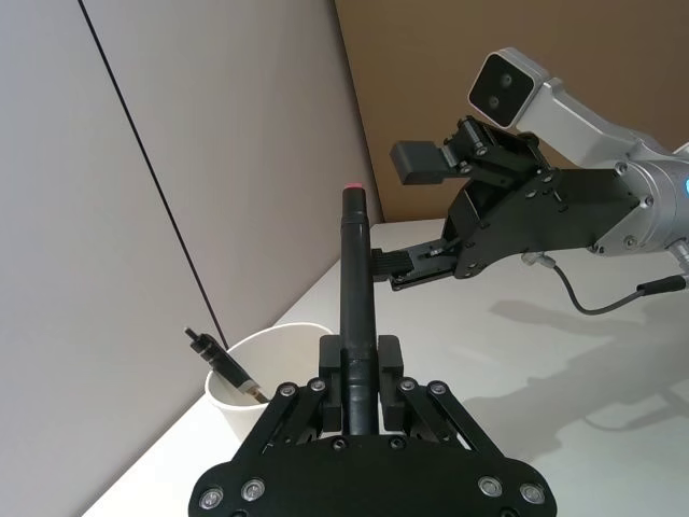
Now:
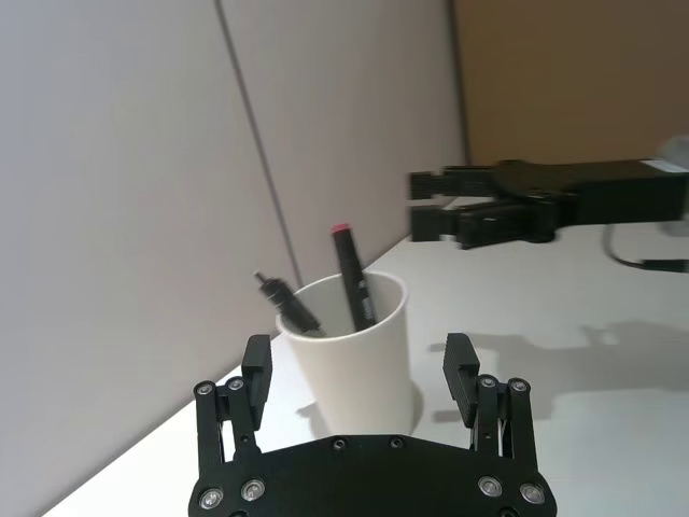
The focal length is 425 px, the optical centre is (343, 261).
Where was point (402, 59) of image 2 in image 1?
[301, 104]
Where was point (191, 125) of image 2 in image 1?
[86, 188]
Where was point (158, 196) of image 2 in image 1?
[54, 267]
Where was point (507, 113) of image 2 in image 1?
hidden
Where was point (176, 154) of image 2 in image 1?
[71, 220]
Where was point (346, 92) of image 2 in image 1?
[249, 139]
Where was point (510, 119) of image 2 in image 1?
hidden
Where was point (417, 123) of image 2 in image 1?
[322, 163]
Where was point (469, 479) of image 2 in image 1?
on the gripper
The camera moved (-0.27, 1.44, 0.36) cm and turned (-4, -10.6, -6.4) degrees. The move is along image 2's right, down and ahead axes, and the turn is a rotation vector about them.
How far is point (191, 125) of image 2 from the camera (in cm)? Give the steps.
In image 1: (86, 188)
Lens distortion: small
Without the rotation = (86, 188) rotated by (4, 10.6, 6.4) degrees = (191, 142)
Shift in y = 142 - 125 = 17 px
Pixels from centre = 142 - 261 = -119 px
Depth = (focal length * move down - pixels from centre * move ahead) / shift = (425 * 1.44 - (-119) * 0.36) / 17 = (612 - (-42.84)) / 17 = 654.84 / 17 = 38.5 cm
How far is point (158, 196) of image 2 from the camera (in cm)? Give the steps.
In image 1: (54, 267)
Lens distortion: small
Without the rotation = (54, 267) rotated by (4, 10.6, 6.4) degrees = (159, 213)
Shift in y = 213 - 196 = 17 px
Pixels from centre = 213 - 261 = -48 px
Depth = (focal length * move down - pixels from centre * move ahead) / shift = (425 * 1.44 - (-48) * 0.36) / 17 = (612 - (-17.28)) / 17 = 629.28 / 17 = 37.0 cm
